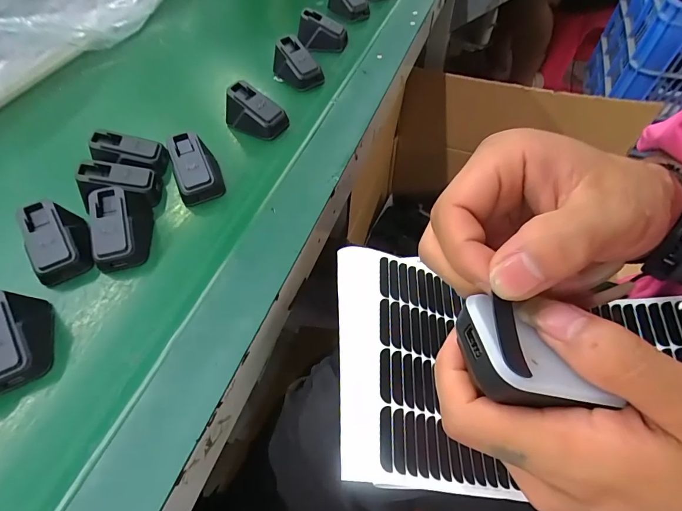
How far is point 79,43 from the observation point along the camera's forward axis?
536 millimetres

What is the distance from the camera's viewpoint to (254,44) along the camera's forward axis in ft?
2.429

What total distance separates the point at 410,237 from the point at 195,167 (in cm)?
65.5

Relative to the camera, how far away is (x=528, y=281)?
0.133m

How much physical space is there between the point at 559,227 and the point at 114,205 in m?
0.339

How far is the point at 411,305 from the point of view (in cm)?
29.2

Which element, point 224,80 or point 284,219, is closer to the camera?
point 284,219

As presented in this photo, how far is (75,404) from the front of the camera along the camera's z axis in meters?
0.253

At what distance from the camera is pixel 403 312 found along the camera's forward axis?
287mm

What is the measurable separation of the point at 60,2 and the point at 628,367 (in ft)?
2.696

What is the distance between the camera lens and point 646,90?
0.716 metres

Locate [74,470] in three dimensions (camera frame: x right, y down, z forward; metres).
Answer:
(-0.167, 0.135, 0.231)

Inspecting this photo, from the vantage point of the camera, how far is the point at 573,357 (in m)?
0.131

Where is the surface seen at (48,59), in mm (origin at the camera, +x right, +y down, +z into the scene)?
(-420, -282, 530)

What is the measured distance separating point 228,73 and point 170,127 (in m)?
0.168

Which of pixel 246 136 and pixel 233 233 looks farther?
pixel 246 136

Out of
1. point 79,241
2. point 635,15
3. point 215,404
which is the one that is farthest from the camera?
point 635,15

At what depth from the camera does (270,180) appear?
0.379 metres

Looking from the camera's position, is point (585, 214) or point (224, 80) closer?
point (585, 214)

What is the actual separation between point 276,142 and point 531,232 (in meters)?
0.331

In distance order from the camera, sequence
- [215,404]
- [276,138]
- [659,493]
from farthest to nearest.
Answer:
[276,138], [215,404], [659,493]

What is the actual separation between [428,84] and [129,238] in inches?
28.21

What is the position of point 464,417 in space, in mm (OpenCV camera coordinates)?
(45, 60, 135)
